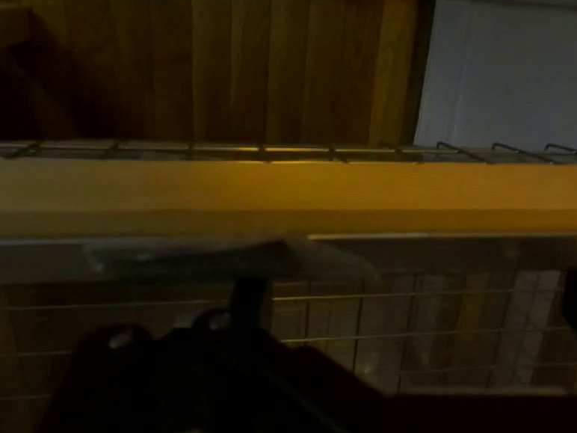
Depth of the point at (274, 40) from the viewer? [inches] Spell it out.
Forty-one inches.
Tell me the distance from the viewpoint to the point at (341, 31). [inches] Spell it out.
Forty-one inches.
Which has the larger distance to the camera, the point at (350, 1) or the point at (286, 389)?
The point at (350, 1).
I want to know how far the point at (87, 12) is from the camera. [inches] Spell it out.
Thirty-eight inches.
